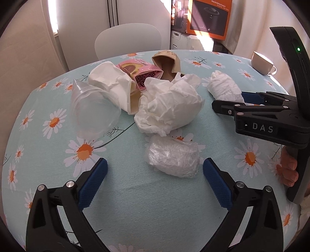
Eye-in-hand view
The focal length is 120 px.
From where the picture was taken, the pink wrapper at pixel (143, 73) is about thirteen centimetres away.
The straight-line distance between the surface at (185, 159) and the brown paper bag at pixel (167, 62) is fourteen centimetres.
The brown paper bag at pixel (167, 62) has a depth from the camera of sixteen centimetres.
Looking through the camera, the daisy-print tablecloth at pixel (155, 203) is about nine centimetres away.
